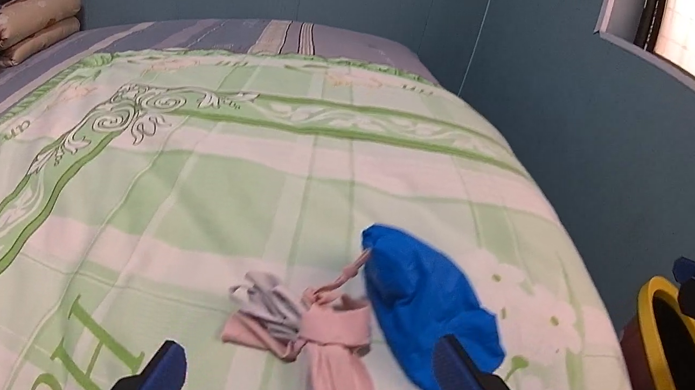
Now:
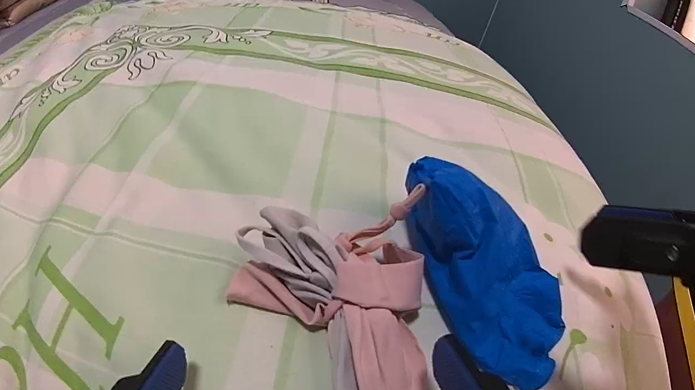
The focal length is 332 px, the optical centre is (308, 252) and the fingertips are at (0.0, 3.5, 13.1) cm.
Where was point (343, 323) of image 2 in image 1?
[306, 356]
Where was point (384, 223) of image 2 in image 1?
[339, 280]
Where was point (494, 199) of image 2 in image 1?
[429, 257]
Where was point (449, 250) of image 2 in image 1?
[392, 299]
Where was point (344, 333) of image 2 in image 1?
[306, 363]
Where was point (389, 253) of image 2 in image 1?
[345, 301]
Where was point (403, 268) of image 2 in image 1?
[353, 314]
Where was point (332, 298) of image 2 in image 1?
[298, 338]
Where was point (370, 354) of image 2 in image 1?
[326, 378]
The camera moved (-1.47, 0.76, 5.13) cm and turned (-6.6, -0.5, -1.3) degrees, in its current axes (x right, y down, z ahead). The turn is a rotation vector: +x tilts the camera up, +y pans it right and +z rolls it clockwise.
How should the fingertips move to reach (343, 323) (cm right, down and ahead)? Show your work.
Match in image 1: (306, 356)
Lens distortion: small
Without the rotation = (306, 356) rotated by (6.6, 0.5, 1.3) degrees = (307, 315)
Parallax in x = 307 − 343 = -36 px
Pixels from centre = 307 − 308 = -1 px
Depth = (focal length × move right − pixels from centre × move ahead) ÷ parallax = (332 × (-1.47) − (-1) × 5.13) ÷ (-36) = (-488.04 − (-5.13)) ÷ (-36) = -482.91 ÷ (-36) = 13.4 cm
Right of the camera = (x − centre x) × depth ÷ focal length = (343 − 308) × 13.4 ÷ 332 = 1.4 cm
Down from the camera = (y − centre y) × depth ÷ focal length = (323 − 252) × 13.4 ÷ 332 = 2.9 cm
Offset = (right, down, depth) − fingertips = (1.4, 2.9, 13.4) − (0.0, 3.5, 13.1) = (1.4, -0.6, 0.3) cm
Is that point where the fingertips would close? yes
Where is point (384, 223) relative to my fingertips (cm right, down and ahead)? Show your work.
Match in image 1: (339, 280)
Lens distortion: small
Without the rotation = (339, 280) rotated by (6.6, 0.5, 1.3) degrees = (342, 242)
Parallax in x = 342 − 384 = -42 px
Pixels from centre = 342 − 308 = 34 px
Depth = (focal length × move right − pixels from centre × move ahead) ÷ parallax = (332 × (-1.47) − 34 × 5.13) ÷ (-42) = (-488.04 − 174.42) ÷ (-42) = -662.46 ÷ (-42) = 15.8 cm
Right of the camera = (x − centre x) × depth ÷ focal length = (384 − 308) × 15.8 ÷ 332 = 3.6 cm
Down from the camera = (y − centre y) × depth ÷ focal length = (223 − 252) × 15.8 ÷ 332 = -1.4 cm
Offset = (right, down, depth) − fingertips = (3.6, -1.4, 15.8) − (0.0, 3.5, 13.1) = (3.6, -4.9, 2.7) cm
Is that point where the fingertips would close? no
